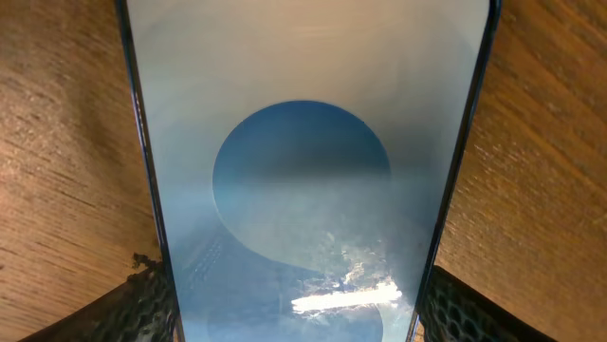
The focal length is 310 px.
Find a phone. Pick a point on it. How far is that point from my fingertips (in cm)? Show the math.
Where the fingertips would meet: pixel (301, 280), depth ≈ 9.5 cm
Phone: pixel (304, 98), depth ≈ 7.0 cm
Ahead = object depth − fingertip depth = 7.0 − 9.5 = -2.5 cm
Right of the fingertips ≈ 0.1 cm
Down from the fingertips ≈ -5.0 cm
Straight-line distance = √(ahead² + right² + down²) = √((-2.5)² + 0.1² + (-5.0)²) = 5.6 cm
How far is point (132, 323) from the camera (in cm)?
7.6
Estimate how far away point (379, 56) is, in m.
0.068
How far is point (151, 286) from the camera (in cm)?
8.5
